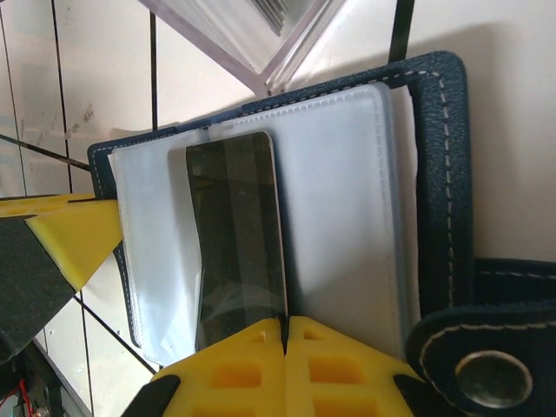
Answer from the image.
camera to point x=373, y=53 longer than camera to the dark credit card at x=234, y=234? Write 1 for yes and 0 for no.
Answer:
0
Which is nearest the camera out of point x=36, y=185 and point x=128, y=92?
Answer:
point x=128, y=92
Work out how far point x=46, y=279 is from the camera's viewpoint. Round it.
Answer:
5 inches
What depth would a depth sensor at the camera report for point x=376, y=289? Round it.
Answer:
3 inches
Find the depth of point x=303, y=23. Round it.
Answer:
4 inches
